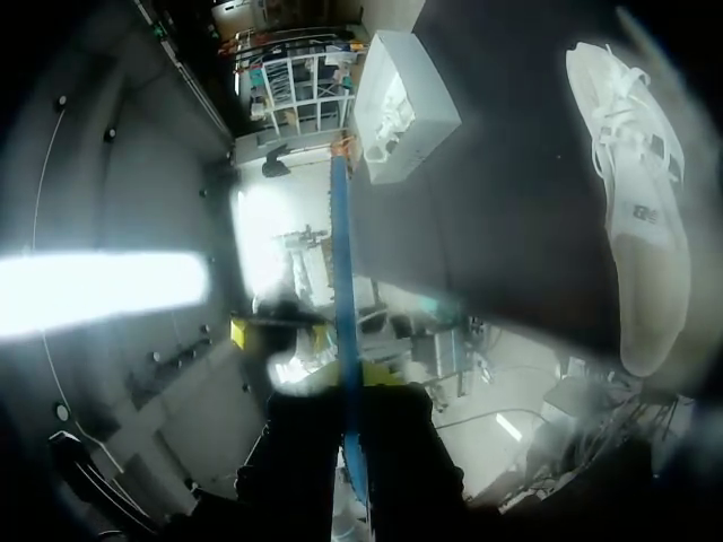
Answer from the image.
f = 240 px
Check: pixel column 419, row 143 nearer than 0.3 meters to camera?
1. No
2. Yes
1.
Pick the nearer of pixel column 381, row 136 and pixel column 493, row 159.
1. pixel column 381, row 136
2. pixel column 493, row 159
2.
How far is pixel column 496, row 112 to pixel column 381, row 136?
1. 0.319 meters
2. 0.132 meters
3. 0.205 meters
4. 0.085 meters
1.
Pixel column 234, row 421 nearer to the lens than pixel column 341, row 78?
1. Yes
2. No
2.
